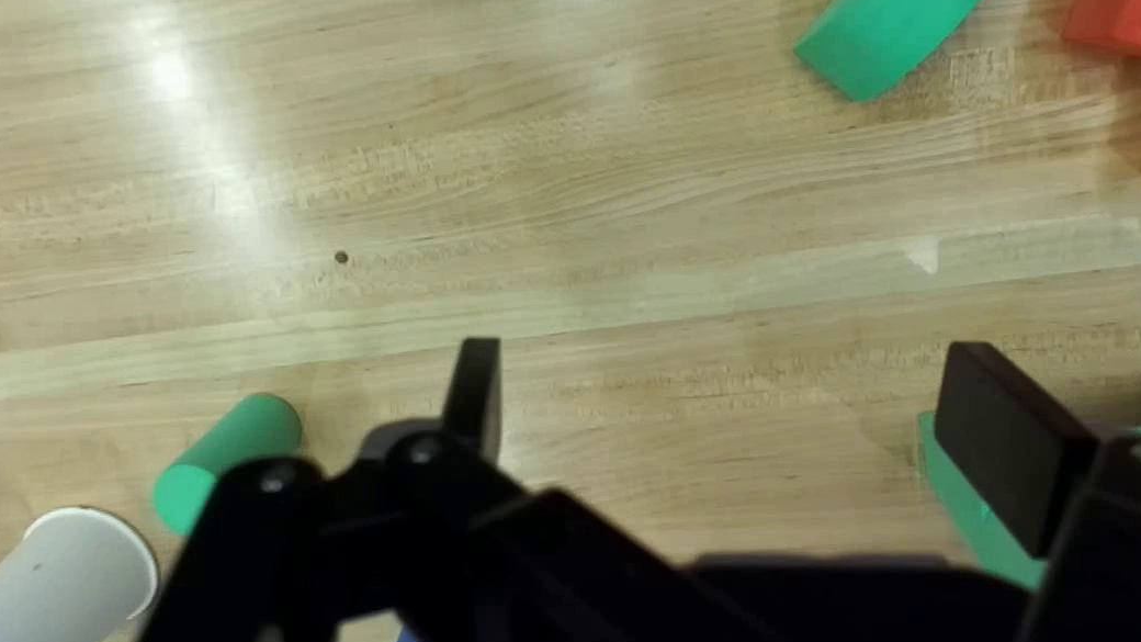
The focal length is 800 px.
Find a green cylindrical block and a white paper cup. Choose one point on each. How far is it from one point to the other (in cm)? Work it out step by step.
Green cylindrical block: at (253, 432), depth ~ 38.4 cm
White paper cup: at (74, 581), depth ~ 41.2 cm
Offset in the image plane ~ 13.1 cm
Depth offset = 41.2 - 38.4 = 2.8 cm
Total distance = sqrt(offset in the image plane**2 + depth offset**2) = sqrt(13.1**2 + 2.8**2) = 13.4 cm
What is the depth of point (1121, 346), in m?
0.38
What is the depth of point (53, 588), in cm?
40.4
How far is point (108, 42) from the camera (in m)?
0.37
